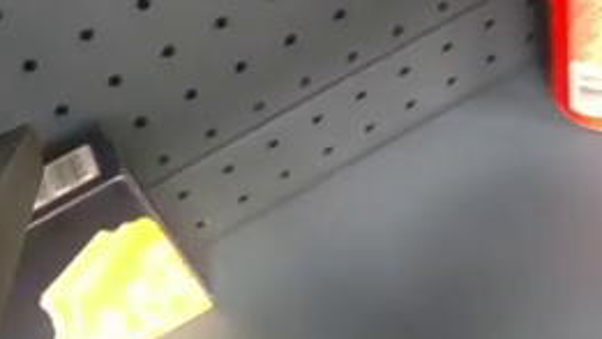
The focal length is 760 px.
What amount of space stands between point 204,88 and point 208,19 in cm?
3.4

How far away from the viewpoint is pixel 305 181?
40.0 centimetres

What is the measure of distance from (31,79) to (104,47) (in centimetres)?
3.2

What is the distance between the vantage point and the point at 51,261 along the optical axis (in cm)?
30.5

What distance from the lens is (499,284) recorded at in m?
0.341

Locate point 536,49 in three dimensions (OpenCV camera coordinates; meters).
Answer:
(0.126, -0.064, 0.414)

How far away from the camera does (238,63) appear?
1.116ft

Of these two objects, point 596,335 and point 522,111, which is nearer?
point 596,335

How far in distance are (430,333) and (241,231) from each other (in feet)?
0.379

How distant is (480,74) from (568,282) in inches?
4.92

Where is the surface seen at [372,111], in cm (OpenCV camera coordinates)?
(3.6, -2.9, 39.0)

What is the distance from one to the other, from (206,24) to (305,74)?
0.196ft

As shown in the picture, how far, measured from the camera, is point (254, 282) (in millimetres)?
374

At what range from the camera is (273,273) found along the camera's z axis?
37.5 centimetres

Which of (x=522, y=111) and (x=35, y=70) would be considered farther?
(x=522, y=111)

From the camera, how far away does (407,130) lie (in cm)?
40.9

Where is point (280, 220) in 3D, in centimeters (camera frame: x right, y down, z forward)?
(-1.1, 2.7, 39.5)

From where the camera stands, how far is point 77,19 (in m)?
0.291

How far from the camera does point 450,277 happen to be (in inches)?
13.74

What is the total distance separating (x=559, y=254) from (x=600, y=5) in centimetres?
10.9
